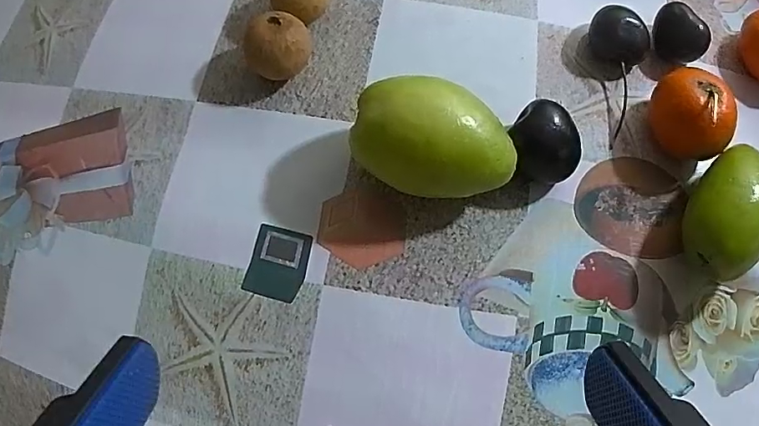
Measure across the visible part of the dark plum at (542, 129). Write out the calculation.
Actual span ≈ 2.9 cm
Endpoints: (536, 100), (554, 182)
Span in pixels = √((554 − 536)² + (182 − 100)²) = 84 px
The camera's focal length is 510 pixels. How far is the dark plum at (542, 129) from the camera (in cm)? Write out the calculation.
Depth = focal length × actual span / span in pixels = 510 × 2.9 / 84 = 17.6 cm
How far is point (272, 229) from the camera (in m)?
0.18
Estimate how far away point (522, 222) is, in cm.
17.6
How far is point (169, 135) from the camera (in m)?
0.19
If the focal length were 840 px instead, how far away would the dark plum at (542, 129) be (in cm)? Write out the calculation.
Depth = focal length × actual span / span in pixels = 840 × 2.9 / 84 = 29.0 cm
